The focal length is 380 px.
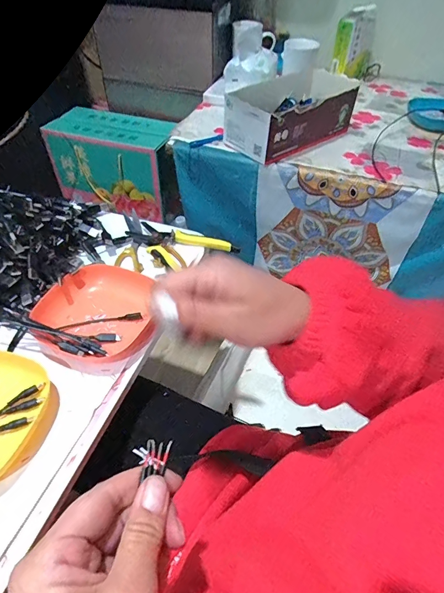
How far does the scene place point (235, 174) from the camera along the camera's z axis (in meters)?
0.741

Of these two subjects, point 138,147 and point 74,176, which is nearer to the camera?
point 138,147

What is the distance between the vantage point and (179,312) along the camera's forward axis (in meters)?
0.253

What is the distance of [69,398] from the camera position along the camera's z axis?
408mm

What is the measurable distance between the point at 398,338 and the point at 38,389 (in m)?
0.357

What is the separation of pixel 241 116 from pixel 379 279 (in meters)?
0.445

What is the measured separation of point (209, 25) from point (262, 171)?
0.362 m

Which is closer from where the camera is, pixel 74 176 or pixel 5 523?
pixel 5 523

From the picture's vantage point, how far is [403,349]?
0.300m

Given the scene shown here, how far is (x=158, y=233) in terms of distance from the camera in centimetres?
57.7

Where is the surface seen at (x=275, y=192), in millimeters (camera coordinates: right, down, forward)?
(106, -205, 743)

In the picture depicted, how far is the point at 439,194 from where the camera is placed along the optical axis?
0.653 metres

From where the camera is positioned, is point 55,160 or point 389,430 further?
point 55,160

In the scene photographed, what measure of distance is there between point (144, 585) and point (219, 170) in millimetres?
693

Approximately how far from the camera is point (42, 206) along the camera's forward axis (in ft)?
1.724

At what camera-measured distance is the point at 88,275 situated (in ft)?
1.655

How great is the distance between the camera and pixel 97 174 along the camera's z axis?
985 mm

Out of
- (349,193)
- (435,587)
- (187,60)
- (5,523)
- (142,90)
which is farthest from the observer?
(142,90)

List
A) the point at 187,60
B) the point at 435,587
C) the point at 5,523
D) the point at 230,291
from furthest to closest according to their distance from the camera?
1. the point at 187,60
2. the point at 5,523
3. the point at 230,291
4. the point at 435,587

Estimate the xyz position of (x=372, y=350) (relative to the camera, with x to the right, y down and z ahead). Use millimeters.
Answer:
(109, 39, 274)

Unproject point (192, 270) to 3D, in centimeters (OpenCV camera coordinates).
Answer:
(-2.0, -1.8, 25.9)

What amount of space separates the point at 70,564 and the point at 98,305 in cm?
35.3

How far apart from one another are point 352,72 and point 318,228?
18.76 inches
